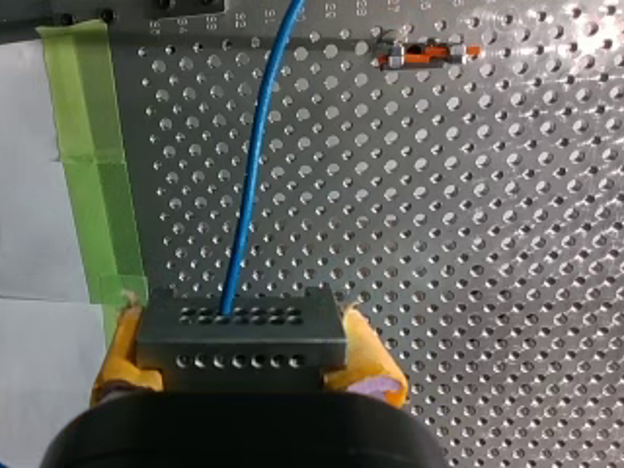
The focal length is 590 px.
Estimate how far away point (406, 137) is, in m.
0.406
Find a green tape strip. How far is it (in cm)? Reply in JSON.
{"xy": [77, 45], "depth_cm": 41.9}
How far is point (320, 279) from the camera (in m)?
0.453
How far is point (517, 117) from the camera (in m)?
0.391
